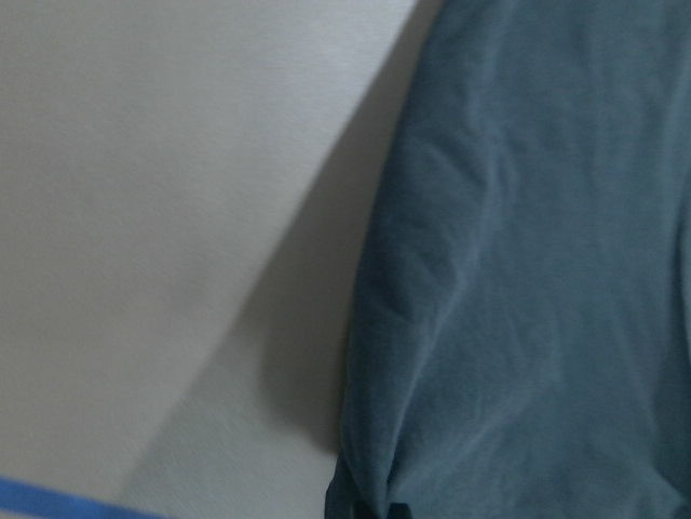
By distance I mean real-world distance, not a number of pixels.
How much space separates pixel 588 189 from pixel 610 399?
103 millimetres

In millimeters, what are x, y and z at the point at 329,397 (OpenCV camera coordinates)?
(-6, 54, 201)

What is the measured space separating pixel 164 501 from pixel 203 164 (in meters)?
0.12

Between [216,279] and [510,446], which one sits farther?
[510,446]

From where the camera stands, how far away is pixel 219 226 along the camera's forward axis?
174mm

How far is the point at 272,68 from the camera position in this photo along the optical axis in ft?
0.58

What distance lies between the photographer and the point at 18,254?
143 mm

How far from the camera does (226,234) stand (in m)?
0.17

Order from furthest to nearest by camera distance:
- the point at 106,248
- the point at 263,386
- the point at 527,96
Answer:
the point at 527,96 → the point at 263,386 → the point at 106,248

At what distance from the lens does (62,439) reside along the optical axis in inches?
6.03

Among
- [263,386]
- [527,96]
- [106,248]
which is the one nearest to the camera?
[106,248]

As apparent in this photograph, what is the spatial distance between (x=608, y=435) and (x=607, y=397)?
0.02 m

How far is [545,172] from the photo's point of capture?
0.731 ft

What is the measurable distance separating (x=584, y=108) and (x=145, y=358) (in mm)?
212

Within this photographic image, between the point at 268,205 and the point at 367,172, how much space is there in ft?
0.14

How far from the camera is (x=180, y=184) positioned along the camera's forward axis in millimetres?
165

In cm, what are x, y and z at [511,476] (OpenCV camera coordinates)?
(7.2, 9.3, 21.8)

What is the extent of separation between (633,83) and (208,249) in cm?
21.3

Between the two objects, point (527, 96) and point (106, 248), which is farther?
point (527, 96)

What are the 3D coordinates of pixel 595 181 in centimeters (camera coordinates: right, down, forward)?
(11.7, -3.8, 23.6)

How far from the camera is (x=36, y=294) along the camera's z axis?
0.15 metres

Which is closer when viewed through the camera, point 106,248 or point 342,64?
point 106,248

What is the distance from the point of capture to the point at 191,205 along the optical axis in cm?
16.8
